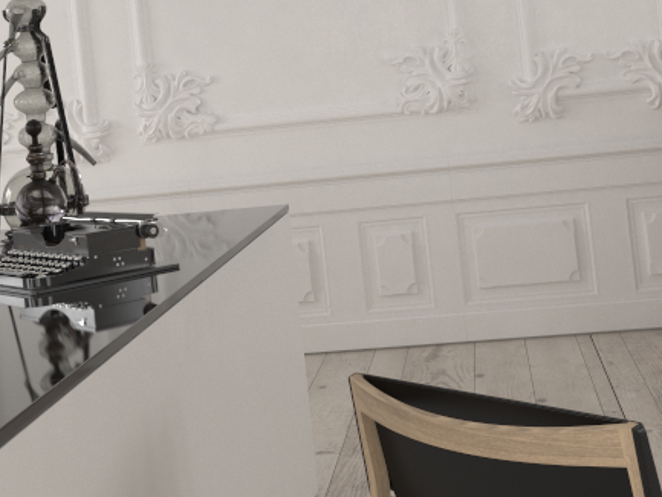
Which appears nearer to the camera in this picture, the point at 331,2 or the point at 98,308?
the point at 98,308

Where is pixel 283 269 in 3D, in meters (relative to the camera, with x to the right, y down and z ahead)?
(-0.12, 0.05, 3.58)

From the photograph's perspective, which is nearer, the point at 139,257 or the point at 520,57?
the point at 139,257

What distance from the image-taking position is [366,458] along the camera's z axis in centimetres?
215

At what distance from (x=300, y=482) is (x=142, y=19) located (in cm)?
306

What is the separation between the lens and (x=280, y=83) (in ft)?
19.8

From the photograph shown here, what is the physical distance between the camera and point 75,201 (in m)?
3.17

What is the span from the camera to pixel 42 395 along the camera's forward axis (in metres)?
1.65

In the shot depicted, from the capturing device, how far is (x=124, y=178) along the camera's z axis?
6171 millimetres

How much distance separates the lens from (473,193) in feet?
19.7

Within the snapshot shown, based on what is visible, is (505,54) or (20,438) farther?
(505,54)

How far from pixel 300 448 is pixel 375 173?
2.55 metres

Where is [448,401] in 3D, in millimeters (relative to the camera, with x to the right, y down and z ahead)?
(166, 213, 1992)

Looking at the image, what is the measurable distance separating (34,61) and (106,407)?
1660mm

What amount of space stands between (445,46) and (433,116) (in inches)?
12.4

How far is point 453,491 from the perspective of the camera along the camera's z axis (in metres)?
2.06

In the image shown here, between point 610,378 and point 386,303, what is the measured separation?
1.22 metres

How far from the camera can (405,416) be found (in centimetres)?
197

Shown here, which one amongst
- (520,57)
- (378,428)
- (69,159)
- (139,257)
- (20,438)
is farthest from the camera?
(520,57)

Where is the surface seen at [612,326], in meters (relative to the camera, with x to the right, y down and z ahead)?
(1.21, 0.32, 6.00)

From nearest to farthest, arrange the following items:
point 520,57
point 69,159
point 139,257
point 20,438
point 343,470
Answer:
point 20,438 → point 139,257 → point 69,159 → point 343,470 → point 520,57

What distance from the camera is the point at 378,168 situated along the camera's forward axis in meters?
6.01

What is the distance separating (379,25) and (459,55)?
0.38 metres
